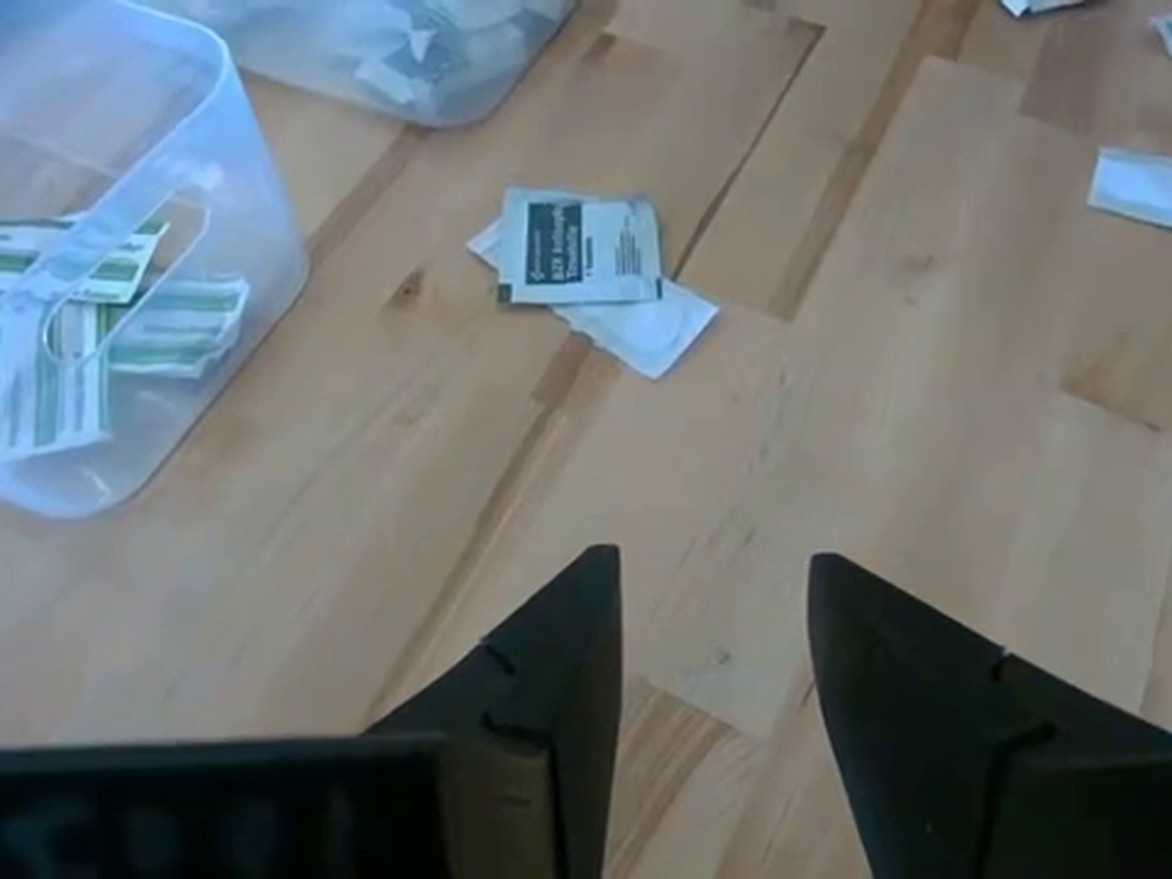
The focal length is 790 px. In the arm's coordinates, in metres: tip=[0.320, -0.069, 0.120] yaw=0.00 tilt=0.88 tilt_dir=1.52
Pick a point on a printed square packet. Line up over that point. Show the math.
Printed square packet: at (579, 250)
Where the gripper would land: (664, 736)
Offset right in the image ≈ -0.029 m
Offset up in the image ≈ 0.163 m
Image right, in the arm's axes = (cos(yaw), sin(yaw)) = (cos(0.00), sin(0.00)) = (1.000, 0.000)
Image up, in the arm's axes = (-sin(yaw), cos(yaw)) = (0.000, 1.000)
Move = offset right · image right + offset up · image up = -0.029 · (1.000, 0.000) + 0.163 · (0.000, 1.000) = (-0.029, 0.163) m
New position = tip + move = (0.320, -0.069) + (-0.029, 0.163) = (0.291, 0.094) m
Length of the move = √((-0.029)² + 0.163²) = 0.166 m
Already lined up (within 0.02 m)? 0.166 ≥ 0.02, so no
